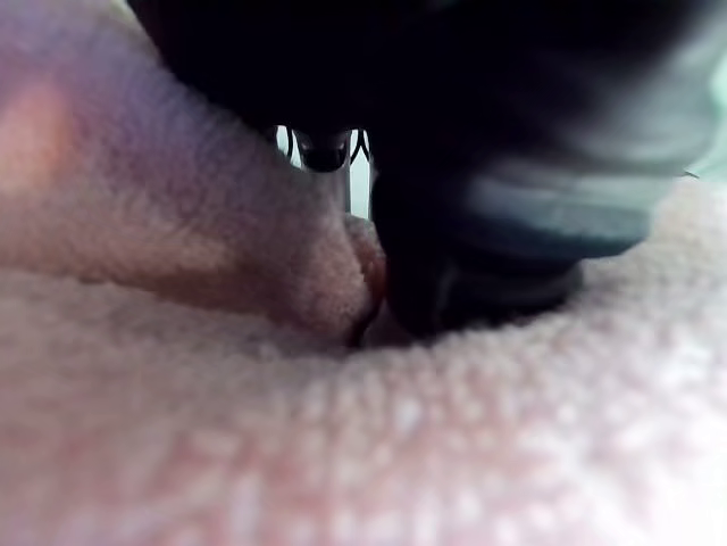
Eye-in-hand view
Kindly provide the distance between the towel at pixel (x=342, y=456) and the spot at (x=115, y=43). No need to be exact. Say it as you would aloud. Ten centimetres.
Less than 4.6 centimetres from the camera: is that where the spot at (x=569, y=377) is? Nope.
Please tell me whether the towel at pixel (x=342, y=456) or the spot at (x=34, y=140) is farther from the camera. The spot at (x=34, y=140).
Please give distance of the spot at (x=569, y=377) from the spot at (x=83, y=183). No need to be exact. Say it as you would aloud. Eleven centimetres.
